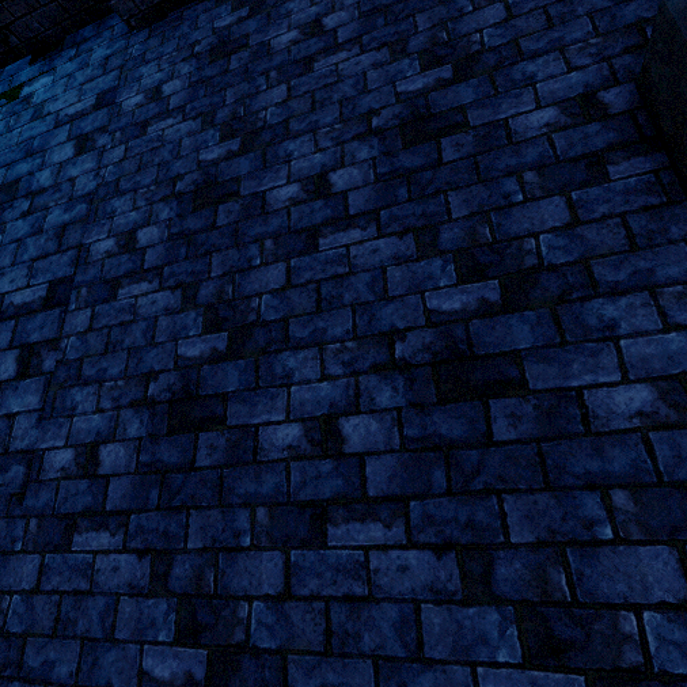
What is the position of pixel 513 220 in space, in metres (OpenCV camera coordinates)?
(0.84, -0.61, 2.11)

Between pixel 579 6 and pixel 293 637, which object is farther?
pixel 579 6

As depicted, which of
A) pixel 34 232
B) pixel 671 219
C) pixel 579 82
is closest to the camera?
pixel 671 219

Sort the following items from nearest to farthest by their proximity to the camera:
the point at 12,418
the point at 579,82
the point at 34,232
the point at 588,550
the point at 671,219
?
the point at 588,550
the point at 671,219
the point at 579,82
the point at 12,418
the point at 34,232

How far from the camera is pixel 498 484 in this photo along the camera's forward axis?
71.3 inches

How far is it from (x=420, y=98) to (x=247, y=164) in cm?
121

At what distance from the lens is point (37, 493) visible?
105 inches

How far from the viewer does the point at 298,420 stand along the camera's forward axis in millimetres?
2202

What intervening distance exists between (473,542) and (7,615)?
2514mm

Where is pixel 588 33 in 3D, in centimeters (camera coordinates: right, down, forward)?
(136, -172, 227)

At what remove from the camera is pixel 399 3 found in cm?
287

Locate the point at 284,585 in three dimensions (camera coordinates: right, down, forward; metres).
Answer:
(-0.26, 1.05, 1.99)

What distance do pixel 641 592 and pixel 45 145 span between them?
531 centimetres

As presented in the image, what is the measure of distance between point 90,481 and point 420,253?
225 centimetres

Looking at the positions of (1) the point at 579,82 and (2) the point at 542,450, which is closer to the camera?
(2) the point at 542,450

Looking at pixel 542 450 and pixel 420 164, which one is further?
pixel 420 164

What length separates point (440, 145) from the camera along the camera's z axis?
239cm

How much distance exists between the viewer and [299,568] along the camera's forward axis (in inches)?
78.5

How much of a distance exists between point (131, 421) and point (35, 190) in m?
2.69

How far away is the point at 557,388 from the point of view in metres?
1.83

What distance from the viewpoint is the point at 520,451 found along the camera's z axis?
1816mm

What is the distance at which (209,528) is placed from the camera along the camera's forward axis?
2.20 meters

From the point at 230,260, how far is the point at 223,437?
108 cm
